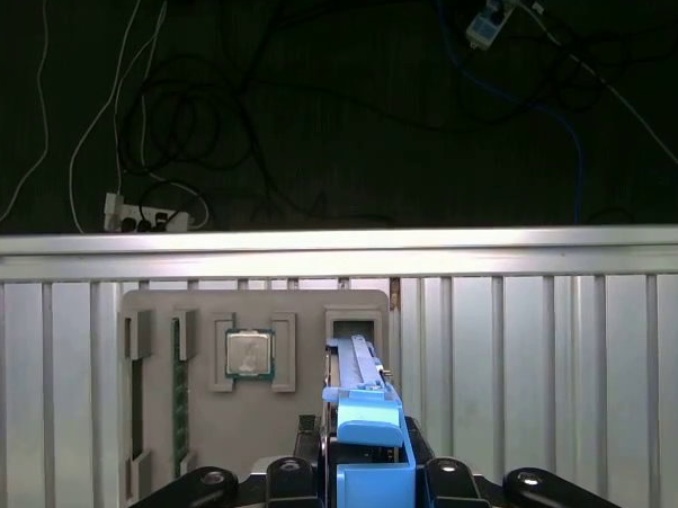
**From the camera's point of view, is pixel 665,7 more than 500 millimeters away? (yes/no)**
yes

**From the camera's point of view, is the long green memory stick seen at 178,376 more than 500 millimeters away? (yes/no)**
no

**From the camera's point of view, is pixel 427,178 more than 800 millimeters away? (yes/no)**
yes

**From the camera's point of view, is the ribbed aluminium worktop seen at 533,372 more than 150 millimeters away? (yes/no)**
yes

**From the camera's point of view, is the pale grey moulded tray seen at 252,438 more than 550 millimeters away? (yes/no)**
no

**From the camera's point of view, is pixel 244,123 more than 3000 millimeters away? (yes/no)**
no

